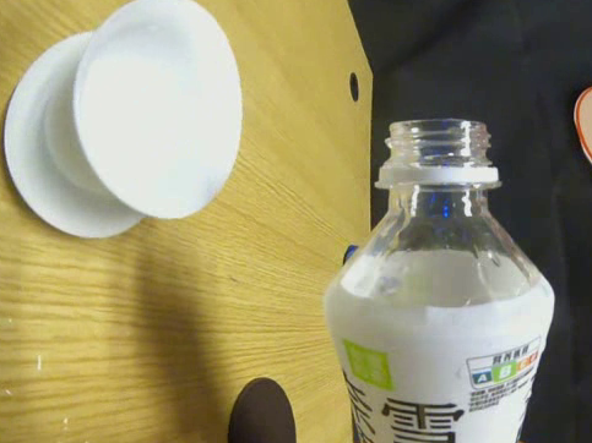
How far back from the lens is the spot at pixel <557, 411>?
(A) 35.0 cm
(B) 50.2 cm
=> (A) 35.0 cm
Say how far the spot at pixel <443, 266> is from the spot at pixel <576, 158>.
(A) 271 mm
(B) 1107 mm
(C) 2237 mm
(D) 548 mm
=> (D) 548 mm
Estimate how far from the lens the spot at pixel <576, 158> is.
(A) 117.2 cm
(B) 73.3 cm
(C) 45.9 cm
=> (C) 45.9 cm
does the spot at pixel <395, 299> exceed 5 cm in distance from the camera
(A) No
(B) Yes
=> (B) Yes
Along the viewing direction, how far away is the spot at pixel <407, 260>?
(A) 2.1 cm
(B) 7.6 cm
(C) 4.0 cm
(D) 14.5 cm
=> (B) 7.6 cm
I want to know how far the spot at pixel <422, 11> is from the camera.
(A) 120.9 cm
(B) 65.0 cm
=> (B) 65.0 cm
